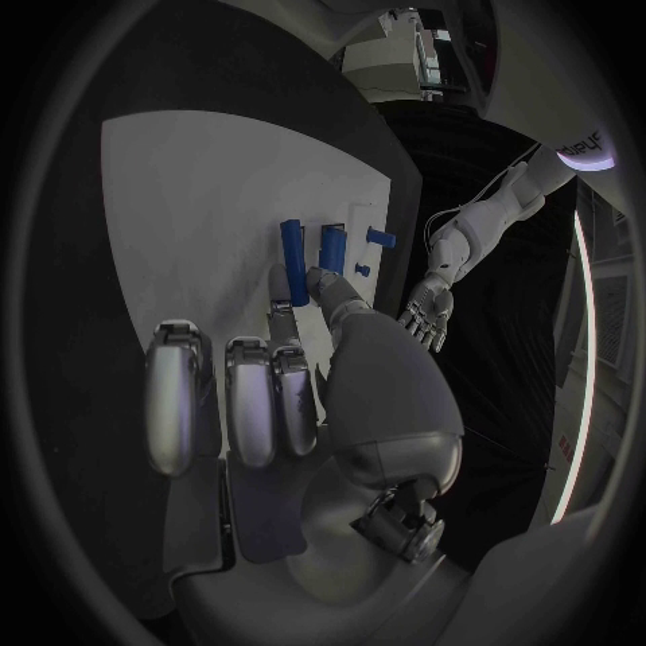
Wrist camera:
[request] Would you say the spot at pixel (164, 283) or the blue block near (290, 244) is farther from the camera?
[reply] blue block near (290, 244)
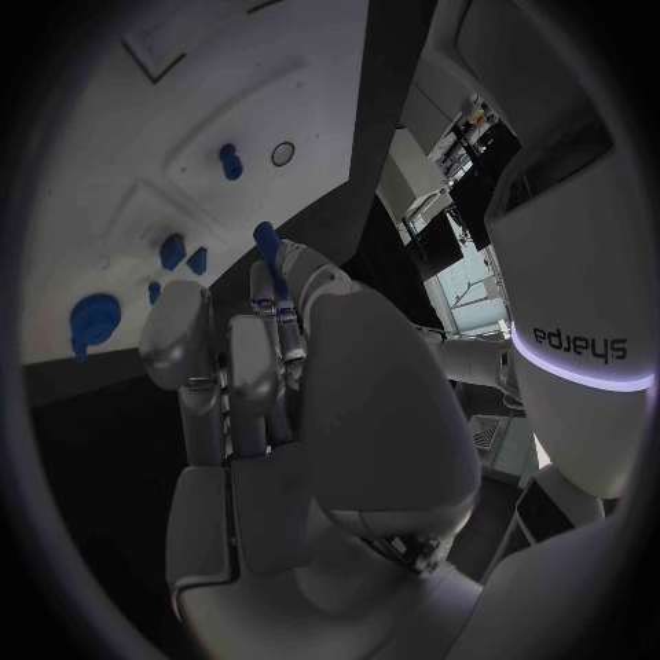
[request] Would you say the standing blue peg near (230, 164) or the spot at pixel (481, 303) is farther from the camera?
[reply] spot at pixel (481, 303)
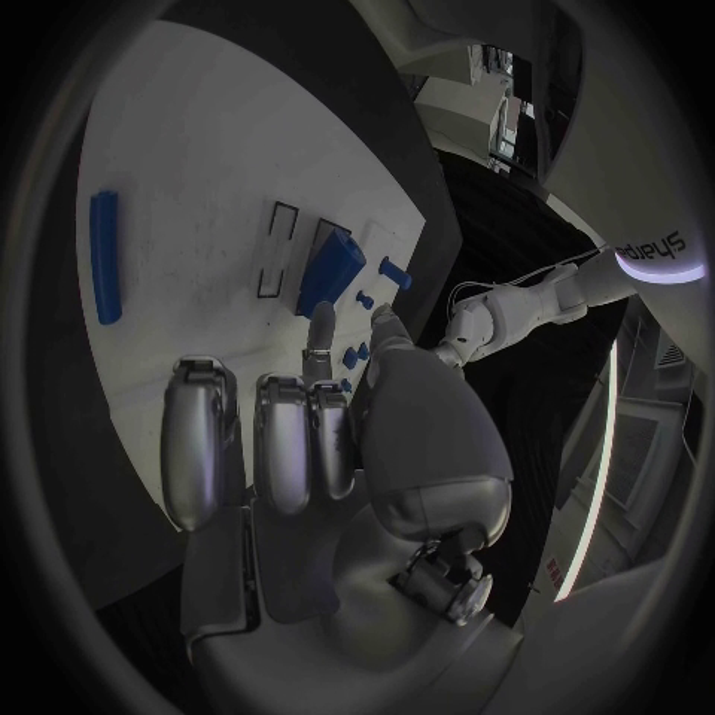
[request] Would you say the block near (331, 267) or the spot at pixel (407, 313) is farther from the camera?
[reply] spot at pixel (407, 313)
